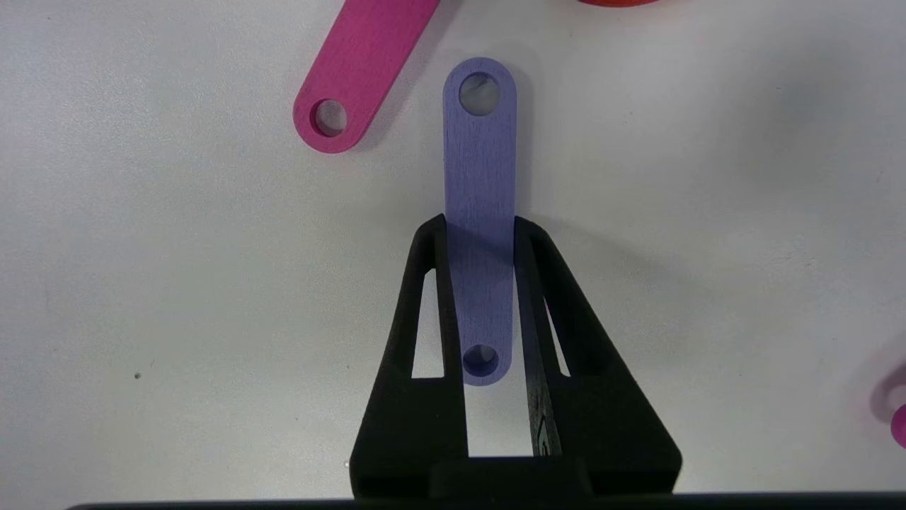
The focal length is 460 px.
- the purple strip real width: 1.6 cm
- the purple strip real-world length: 8.4 cm
